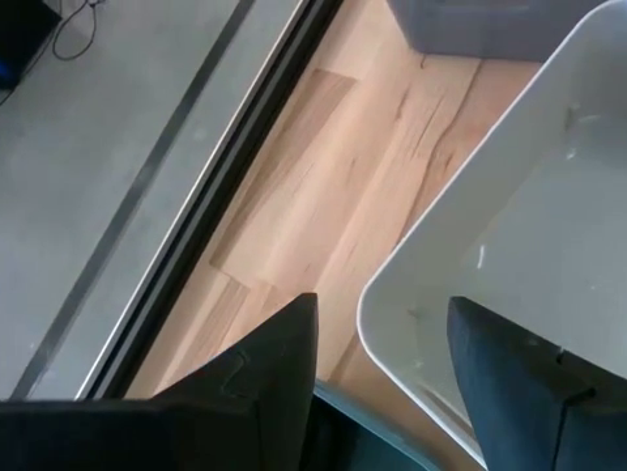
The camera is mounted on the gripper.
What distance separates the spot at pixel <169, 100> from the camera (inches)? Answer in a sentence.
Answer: In this image, the depth of the spot at pixel <169, 100> is roughly 66.3 inches.
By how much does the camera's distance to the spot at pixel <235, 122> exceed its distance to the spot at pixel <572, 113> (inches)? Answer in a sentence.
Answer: The difference in camera distance, the spot at pixel <235, 122> minus the spot at pixel <572, 113>, is 3.9 inches.
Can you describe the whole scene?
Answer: Two dark gripper fingers come up from the bottom of the view, with one of them over an empty-looking white container on a light wood-grain surface. Part of a grey container is visible at the top, and part of a dark bluish-green object shows at the bottom. Past the black edge on the left is a grey floor with a dark stripe, and a dark object and a thin cable lie in the upper left corner.
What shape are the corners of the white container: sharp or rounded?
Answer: The white container has rounded corners.
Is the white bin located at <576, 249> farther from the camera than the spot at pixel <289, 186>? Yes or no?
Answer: No
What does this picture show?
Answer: It shows a close view from a gripper with dark fingers reaching over an open white container on a wood-look surface, with a grey floor off to the left.
